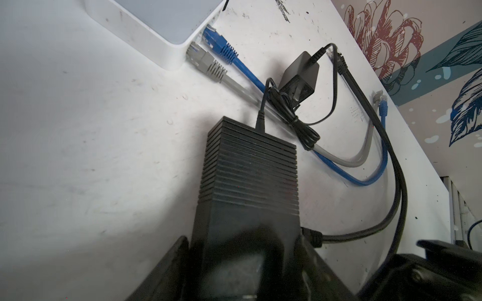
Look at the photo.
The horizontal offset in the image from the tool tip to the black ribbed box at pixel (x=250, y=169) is 0.008 m to the right.
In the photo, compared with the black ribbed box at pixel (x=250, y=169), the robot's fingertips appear lower.
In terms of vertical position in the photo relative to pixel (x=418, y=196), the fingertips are further down.
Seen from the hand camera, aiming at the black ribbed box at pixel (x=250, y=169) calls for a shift up.
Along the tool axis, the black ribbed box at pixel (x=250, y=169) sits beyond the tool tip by 0.028 m.
